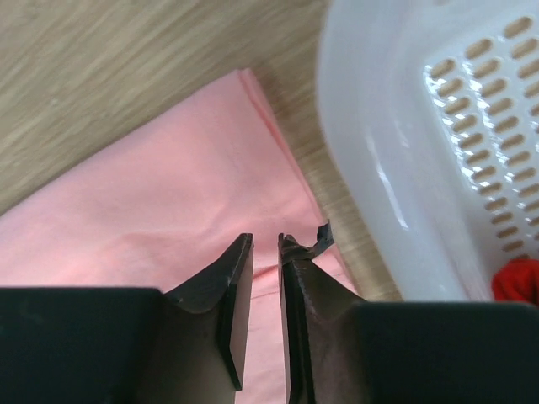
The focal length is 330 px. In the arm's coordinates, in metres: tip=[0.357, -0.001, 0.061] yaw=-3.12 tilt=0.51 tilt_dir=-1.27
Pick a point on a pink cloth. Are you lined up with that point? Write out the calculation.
Pink cloth: at (152, 208)
Going straight down, the gripper lands at: (278, 202)
Error right in the picture ≈ -0.078 m
Error up in the picture ≈ -0.009 m
Picture right, in the arm's axes = (cos(yaw), sin(yaw)) = (cos(-3.12), sin(-3.12)) = (-1.000, -0.022)
Picture up, in the arm's axes = (-sin(yaw), cos(yaw)) = (0.022, -1.000)
Move = error right × picture right + error up × picture up = -0.078 × (-1.000, -0.022) + (-0.009) × (0.022, -1.000) = (0.078, 0.011) m
Target = tip + move = (0.357, -0.001) + (0.078, 0.011) = (0.435, 0.010) m
Distance to move = √(0.078² + 0.011²) = 0.079 m
Lined up (within 0.02 m)? 0.079 ≥ 0.02, so no
